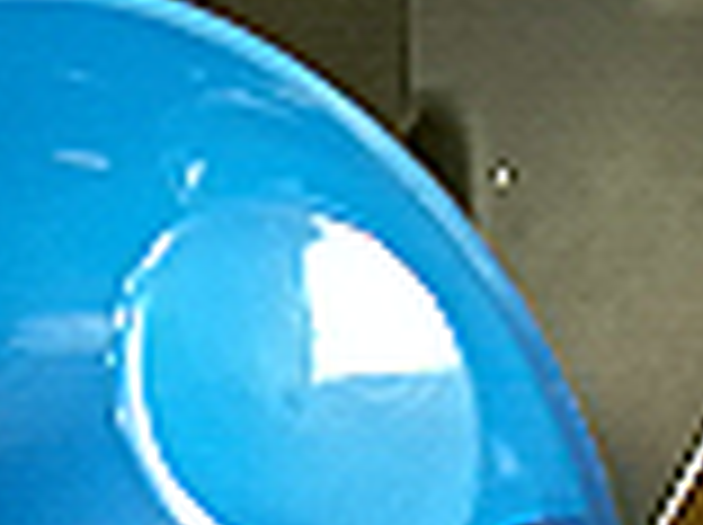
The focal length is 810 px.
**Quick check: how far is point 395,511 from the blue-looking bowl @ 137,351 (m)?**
approx. 0.074 meters

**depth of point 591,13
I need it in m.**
approx. 0.420 meters

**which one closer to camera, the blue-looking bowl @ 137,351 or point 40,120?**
point 40,120

